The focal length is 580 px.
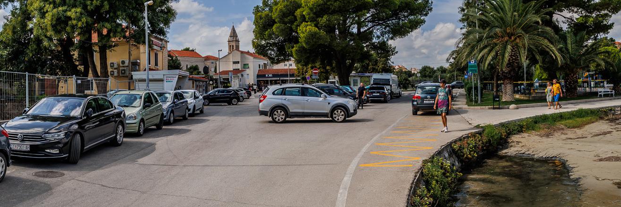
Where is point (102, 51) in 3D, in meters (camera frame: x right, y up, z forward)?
(-12.41, 3.10, 34.93)

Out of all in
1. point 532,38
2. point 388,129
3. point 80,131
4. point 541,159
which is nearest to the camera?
point 80,131

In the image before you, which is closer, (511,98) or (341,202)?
(341,202)

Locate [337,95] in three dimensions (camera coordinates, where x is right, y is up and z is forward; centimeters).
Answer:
(104, 29, 2195)

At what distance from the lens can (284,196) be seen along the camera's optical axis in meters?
8.24

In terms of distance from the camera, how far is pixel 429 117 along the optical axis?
2299 cm

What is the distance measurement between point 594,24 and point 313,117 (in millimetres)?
25327

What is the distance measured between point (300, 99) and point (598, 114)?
1360 cm

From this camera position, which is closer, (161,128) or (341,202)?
(341,202)

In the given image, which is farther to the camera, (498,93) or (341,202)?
(498,93)

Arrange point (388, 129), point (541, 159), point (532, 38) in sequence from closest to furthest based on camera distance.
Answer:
1. point (541, 159)
2. point (388, 129)
3. point (532, 38)

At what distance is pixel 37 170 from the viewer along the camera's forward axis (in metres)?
10.4

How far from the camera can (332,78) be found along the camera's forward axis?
57.0 meters

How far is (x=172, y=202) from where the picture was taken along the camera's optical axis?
25.9 ft

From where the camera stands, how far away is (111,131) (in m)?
13.5

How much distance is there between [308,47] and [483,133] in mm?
23137

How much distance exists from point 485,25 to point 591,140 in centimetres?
1733

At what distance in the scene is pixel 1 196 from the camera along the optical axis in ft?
26.9

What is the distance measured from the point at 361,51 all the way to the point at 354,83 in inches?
589

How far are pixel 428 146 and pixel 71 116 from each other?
25.9 feet

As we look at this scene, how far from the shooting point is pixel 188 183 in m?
9.30

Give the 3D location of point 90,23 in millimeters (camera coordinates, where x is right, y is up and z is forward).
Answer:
(-11990, 4344, 31783)

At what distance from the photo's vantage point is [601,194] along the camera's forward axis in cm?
1017
